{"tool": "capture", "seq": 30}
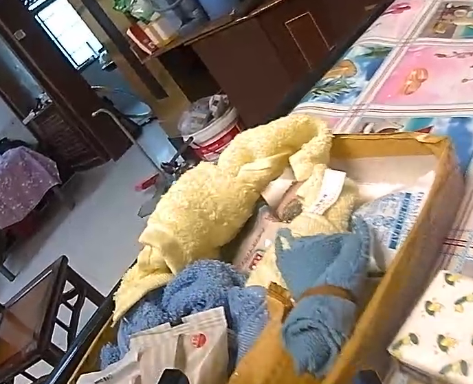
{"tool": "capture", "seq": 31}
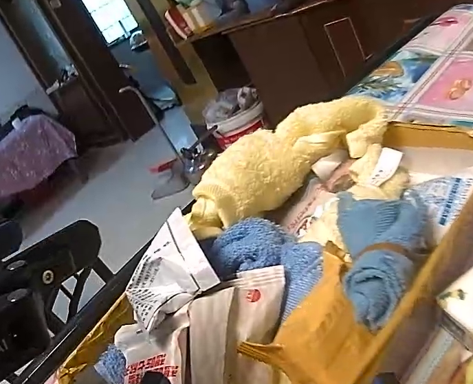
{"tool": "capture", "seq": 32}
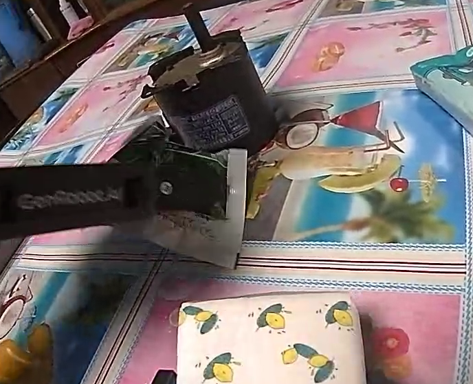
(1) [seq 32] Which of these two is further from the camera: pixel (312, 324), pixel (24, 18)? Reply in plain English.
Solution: pixel (24, 18)
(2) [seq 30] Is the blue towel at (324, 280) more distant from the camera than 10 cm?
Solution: Yes
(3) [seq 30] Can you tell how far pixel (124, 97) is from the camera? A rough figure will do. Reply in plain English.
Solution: Roughly 409 cm.
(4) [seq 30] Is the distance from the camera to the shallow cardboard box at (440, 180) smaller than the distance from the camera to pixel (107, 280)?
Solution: Yes
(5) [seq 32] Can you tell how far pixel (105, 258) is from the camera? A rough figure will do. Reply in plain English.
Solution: 23 cm or so.
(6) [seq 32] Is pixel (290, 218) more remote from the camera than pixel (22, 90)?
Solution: No
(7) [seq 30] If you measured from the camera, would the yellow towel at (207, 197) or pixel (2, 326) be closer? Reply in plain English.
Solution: The yellow towel at (207, 197) is closer to the camera.
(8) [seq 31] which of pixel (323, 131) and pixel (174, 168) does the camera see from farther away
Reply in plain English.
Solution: Probably pixel (174, 168).
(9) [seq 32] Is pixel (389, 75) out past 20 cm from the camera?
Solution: Yes
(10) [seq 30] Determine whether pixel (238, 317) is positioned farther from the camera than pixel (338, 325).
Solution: Yes
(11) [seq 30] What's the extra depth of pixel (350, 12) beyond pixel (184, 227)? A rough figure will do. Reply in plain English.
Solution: It's 110 cm farther away.
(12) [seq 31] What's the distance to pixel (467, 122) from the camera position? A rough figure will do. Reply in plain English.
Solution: Estimated at 35 cm.
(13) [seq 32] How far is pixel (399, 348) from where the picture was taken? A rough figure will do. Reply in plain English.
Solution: The depth is 12 cm.
